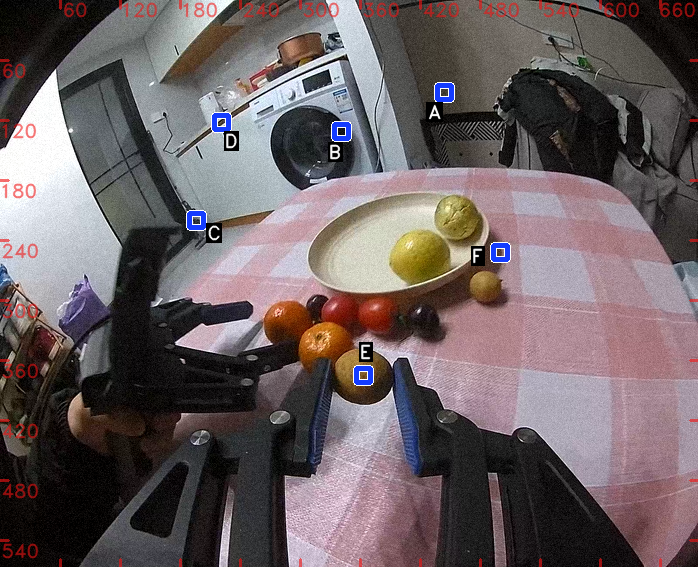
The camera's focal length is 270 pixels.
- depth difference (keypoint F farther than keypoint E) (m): 0.13
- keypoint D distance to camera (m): 1.28
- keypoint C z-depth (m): 1.98
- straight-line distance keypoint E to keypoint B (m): 1.18
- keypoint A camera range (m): 1.12
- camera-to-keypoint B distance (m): 1.00
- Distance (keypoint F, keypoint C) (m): 2.47
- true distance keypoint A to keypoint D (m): 1.40
